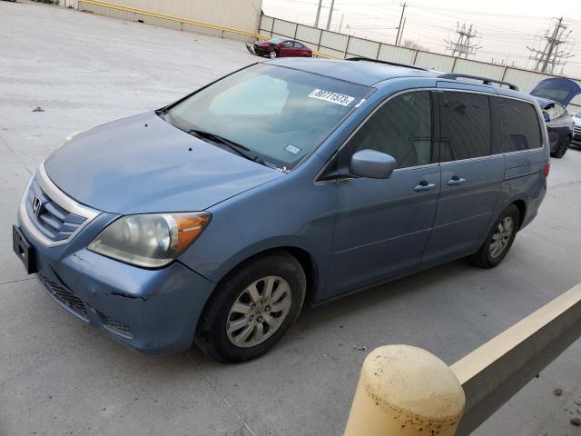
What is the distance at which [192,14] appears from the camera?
37.5 m

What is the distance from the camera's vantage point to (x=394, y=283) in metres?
4.40

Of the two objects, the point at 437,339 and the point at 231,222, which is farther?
the point at 437,339

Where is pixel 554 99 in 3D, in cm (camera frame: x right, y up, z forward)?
(871, 391, 1672)

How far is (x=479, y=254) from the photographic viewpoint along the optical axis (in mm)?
4902

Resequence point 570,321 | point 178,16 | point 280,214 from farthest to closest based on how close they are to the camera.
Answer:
point 178,16
point 280,214
point 570,321

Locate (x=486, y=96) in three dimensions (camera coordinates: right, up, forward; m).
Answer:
(1.71, 1.06, 4.41)

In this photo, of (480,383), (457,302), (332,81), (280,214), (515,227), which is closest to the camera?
(480,383)

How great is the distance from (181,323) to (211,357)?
41cm

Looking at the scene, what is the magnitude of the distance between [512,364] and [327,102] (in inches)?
86.0

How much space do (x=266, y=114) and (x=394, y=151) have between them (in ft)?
3.04

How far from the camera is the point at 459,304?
14.1 ft

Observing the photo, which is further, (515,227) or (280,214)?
(515,227)

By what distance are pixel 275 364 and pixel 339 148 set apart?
1.37m

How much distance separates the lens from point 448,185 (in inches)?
152

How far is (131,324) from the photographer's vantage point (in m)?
2.48

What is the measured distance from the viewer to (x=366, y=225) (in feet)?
10.9

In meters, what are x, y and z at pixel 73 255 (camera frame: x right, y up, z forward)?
(-1.08, -0.19, 2.53)

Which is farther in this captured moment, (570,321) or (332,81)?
(332,81)

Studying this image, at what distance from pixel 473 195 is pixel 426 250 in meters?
0.67

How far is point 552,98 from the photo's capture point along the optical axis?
662 inches

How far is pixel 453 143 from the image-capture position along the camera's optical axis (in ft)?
13.0

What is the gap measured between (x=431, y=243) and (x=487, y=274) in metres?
1.41
